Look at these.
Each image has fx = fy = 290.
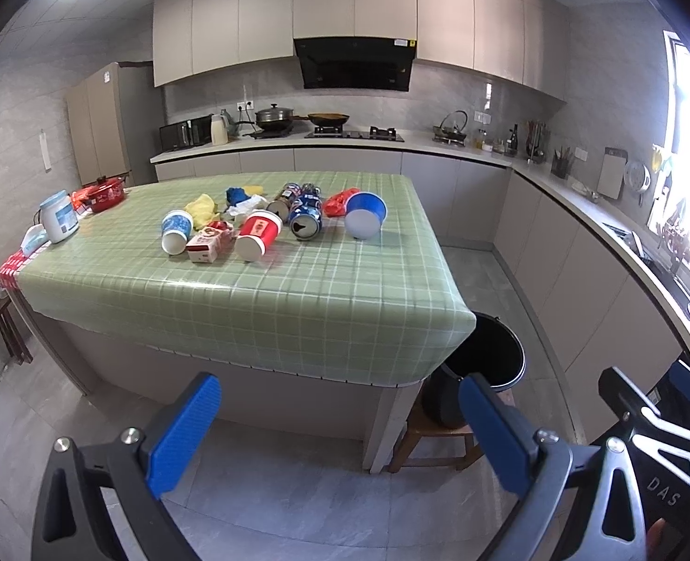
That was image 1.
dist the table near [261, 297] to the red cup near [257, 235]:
11.5 cm
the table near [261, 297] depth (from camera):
39.9 cm
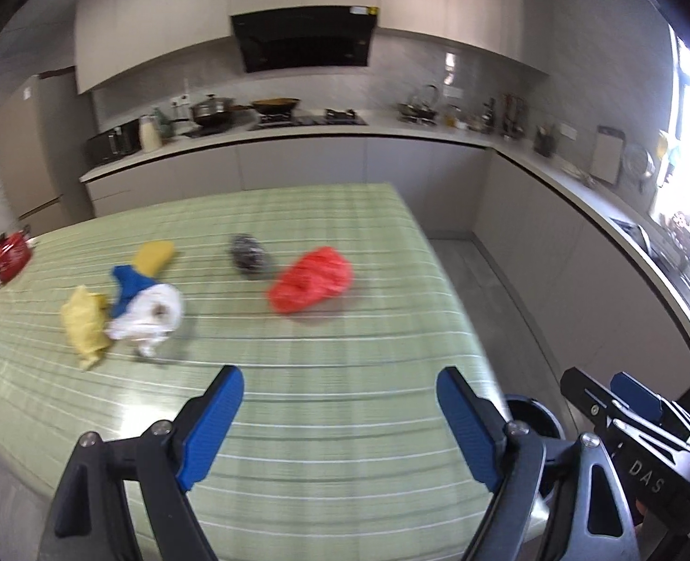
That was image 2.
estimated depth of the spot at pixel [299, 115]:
176.9 cm
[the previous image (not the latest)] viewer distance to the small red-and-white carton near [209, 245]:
44.8 cm
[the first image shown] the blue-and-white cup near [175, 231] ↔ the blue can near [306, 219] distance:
25.1 cm
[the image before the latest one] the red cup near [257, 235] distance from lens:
45.0 cm
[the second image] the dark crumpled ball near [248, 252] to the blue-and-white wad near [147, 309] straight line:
15.3 cm
